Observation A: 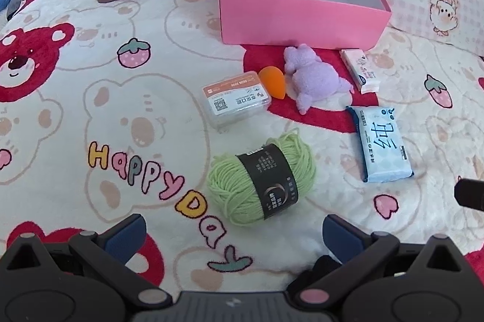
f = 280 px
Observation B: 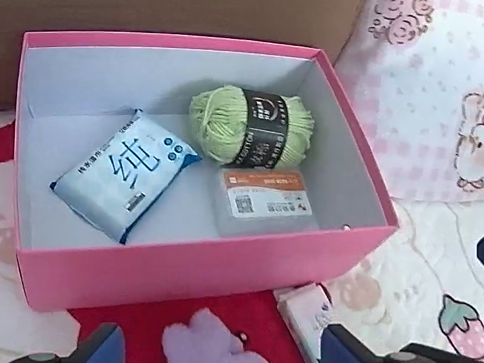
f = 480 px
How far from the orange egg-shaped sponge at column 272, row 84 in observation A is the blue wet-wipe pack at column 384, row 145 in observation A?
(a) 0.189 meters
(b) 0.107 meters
(a)
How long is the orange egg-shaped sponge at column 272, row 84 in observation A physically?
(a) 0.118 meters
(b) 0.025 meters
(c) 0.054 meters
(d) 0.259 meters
(c)
